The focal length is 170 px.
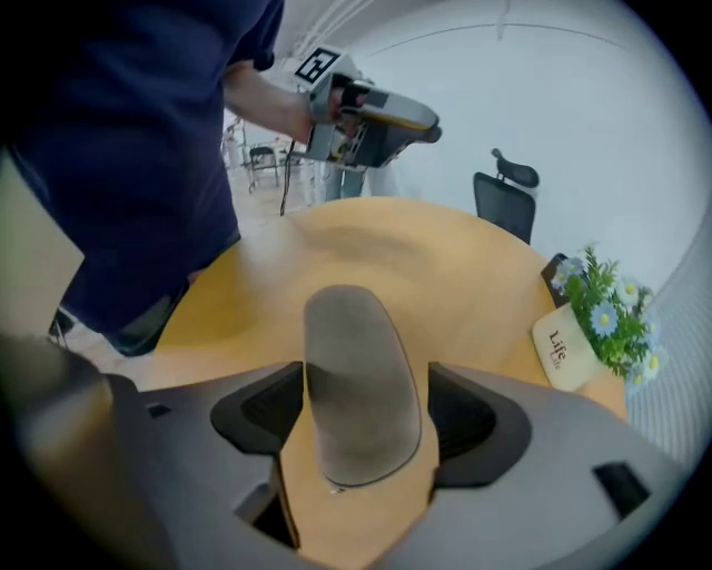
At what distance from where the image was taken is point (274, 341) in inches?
6.43

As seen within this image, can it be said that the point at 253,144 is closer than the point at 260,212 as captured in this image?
No

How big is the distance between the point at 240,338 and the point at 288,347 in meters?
0.058

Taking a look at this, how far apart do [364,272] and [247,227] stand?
2137mm

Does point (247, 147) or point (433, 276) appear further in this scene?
point (247, 147)

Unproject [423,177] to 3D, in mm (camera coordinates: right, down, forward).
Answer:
(615, -1039, 1435)

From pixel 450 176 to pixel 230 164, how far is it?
434.8 cm

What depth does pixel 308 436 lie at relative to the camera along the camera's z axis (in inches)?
4.29

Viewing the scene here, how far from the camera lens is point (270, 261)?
0.818 feet

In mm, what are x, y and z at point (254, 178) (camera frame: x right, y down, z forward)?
(-2078, -2048, 2652)

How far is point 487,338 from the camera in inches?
7.46

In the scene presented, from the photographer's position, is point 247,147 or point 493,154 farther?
point 247,147

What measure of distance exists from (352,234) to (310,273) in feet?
0.438

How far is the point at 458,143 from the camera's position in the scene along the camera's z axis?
999 mm

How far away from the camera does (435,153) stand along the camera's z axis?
3.979ft

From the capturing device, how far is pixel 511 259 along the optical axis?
35.1cm

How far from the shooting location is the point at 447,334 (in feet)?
0.627

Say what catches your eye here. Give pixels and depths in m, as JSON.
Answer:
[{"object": "case", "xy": [354, 366], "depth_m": 0.084}]
